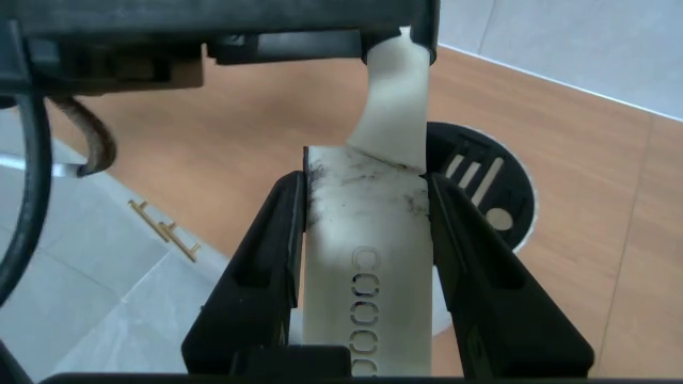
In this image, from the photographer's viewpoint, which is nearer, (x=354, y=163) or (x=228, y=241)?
(x=354, y=163)

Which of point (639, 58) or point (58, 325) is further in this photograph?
point (58, 325)

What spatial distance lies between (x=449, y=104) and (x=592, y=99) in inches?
9.48

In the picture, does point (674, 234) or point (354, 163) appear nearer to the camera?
point (354, 163)

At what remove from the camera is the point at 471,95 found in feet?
2.10

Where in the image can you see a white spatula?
(367, 309)

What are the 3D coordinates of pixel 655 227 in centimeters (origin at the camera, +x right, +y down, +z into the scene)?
(43.2, 4.8, 47.3)

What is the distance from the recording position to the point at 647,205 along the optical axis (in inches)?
19.46

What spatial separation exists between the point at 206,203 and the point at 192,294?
35.28 inches

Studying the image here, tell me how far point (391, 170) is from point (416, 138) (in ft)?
0.05

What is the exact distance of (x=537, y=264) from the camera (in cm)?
44.8

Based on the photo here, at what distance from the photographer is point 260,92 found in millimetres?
693

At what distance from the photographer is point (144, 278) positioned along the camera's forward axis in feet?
3.98

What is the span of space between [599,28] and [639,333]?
17.16 inches

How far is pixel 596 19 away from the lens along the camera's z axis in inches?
20.51

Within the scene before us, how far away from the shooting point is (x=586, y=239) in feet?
1.53

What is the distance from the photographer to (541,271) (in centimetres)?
44.3

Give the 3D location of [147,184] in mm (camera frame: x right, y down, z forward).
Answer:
(-314, -14, 568)
